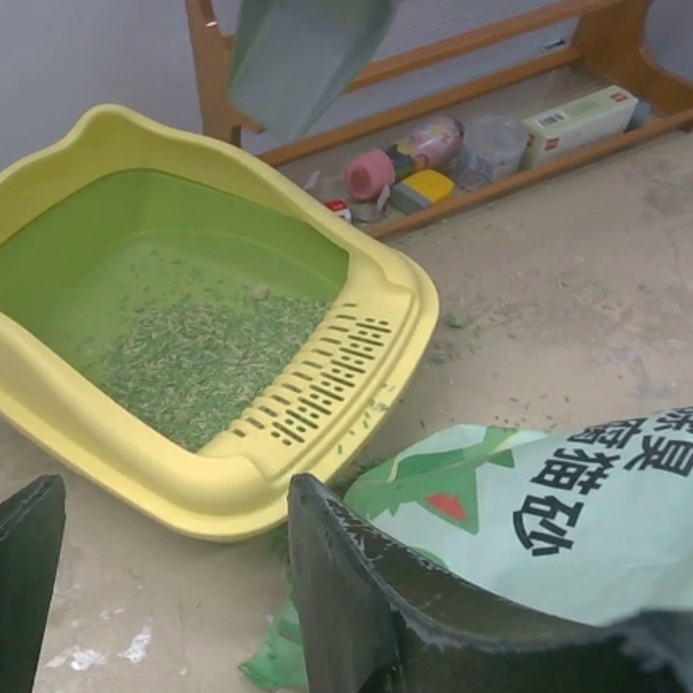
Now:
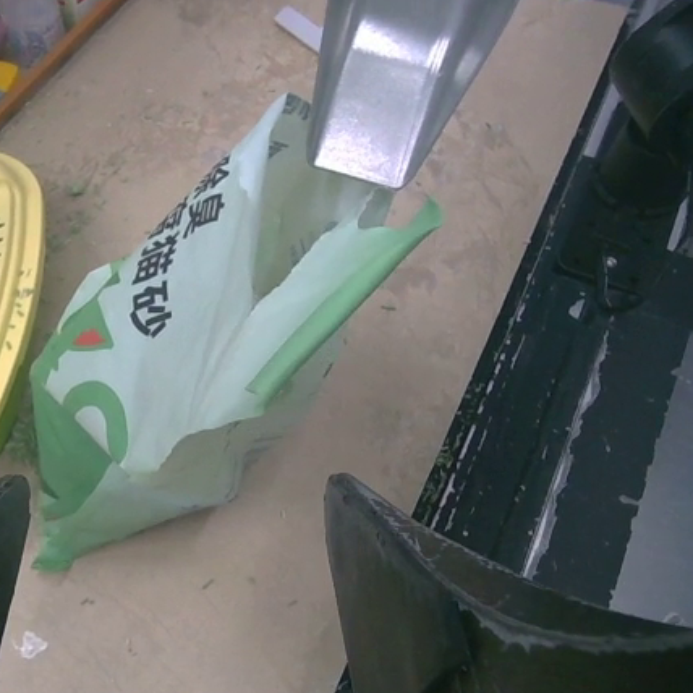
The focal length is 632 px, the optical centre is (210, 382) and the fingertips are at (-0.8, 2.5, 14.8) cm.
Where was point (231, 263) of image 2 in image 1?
out of view
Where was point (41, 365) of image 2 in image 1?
[371, 493]
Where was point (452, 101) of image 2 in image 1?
out of view
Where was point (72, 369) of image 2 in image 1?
[412, 526]
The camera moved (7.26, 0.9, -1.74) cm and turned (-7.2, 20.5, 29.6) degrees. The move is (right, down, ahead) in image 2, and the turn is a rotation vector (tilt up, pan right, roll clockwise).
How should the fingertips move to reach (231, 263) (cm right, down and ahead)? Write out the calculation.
Match in image 1: out of view, so can't triangulate
Depth ≈ 27.0 cm
Right of the camera = (x - centre x) · depth / focal length = (231 - 210) · 27.0 / 632 = 0.9 cm
Down from the camera = (y - centre y) · depth / focal length = (263 - 382) · 27.0 / 632 = -5.1 cm
From the fingertips = (right, down, depth) - fingertips = (0.9, -5.1, 27.0) - (-0.8, 2.5, 14.8) = (1.7, -7.6, 12.2) cm
Between the fingers? no
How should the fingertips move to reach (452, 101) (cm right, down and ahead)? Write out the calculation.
Match in image 1: out of view, so can't triangulate
Depth ≈ 29.6 cm
Right of the camera ≈ 11.5 cm
Down from the camera ≈ -13.3 cm
From the fingertips = (right, down, depth) - fingertips = (11.5, -13.3, 29.6) - (-0.8, 2.5, 14.8) = (12.3, -15.8, 14.8) cm
Between the fingers? no
